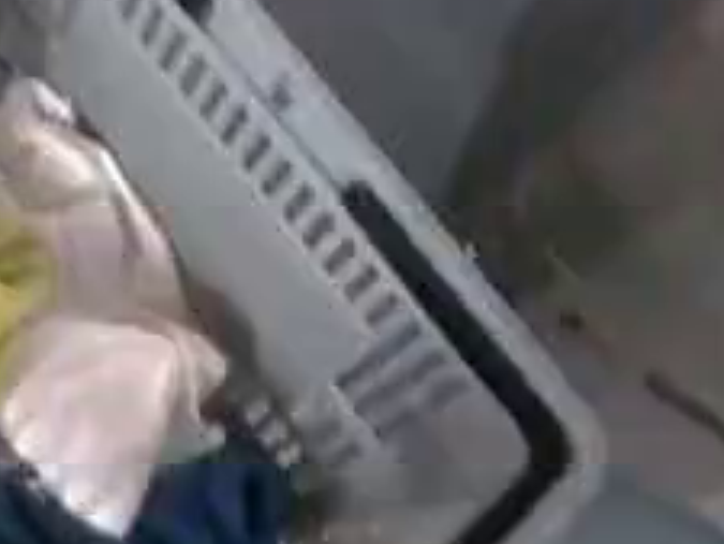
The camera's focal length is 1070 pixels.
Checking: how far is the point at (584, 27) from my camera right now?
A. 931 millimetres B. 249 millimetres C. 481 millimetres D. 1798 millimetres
A
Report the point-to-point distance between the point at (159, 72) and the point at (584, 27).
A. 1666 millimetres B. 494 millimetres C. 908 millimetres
B
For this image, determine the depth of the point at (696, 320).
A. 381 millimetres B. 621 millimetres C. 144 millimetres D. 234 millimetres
B
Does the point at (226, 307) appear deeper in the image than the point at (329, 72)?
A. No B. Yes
A
